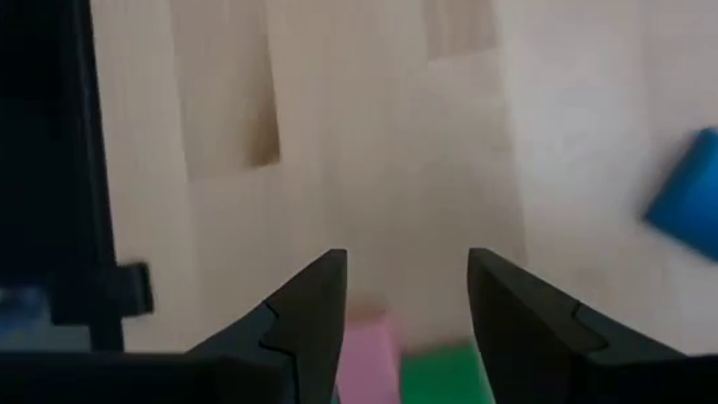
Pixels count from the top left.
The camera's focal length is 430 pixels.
Say which is more distant from the camera: the surface at (x=550, y=318) or the surface at (x=386, y=33). Answer in JSON.
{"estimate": "surface at (x=386, y=33)"}
Give me the range from the camera to the surface at (x=477, y=142). In m, please. Answer in JSON.
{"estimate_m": 0.162}
Estimate the camera's range to the surface at (x=80, y=398). In m, please. Answer in JSON.
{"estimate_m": 0.037}
Distance of the surface at (x=66, y=142) from the lens, in m? Answer in JSON.
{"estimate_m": 0.210}
Compared with the surface at (x=146, y=20), is the surface at (x=599, y=152) closer to the camera? Answer in JSON.
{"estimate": true}
Could you tell me how far apart the surface at (x=80, y=398) and the surface at (x=386, y=33) really are, in m? Answer in JSON.
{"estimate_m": 0.161}
How far is it from the surface at (x=599, y=152) over to the surface at (x=146, y=20), in m? Answer in JSON.
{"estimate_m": 0.202}
Any idea how far the surface at (x=66, y=142) is from the surface at (x=477, y=142), in m? Answer in JSON.
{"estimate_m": 0.193}
